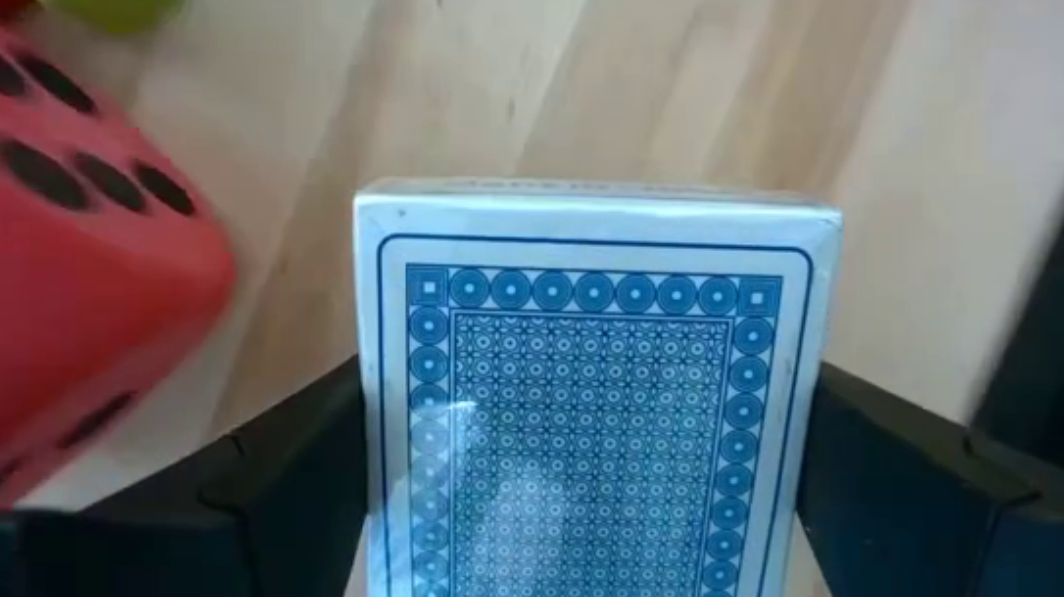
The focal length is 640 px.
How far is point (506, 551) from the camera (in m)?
0.093
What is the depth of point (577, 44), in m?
0.161
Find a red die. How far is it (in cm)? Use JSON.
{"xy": [24, 243], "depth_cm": 8.5}
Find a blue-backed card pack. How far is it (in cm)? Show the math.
Position in the image: (596, 396)
Edges: (363, 396), (812, 396)
Size in the image = 812 − 363 = 449 px
True size ≈ 6.4 cm
Depth = focal length × true size ÷ size in the image = 640 × 6.4 ÷ 449 = 9.1 cm
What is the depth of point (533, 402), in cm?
8.8
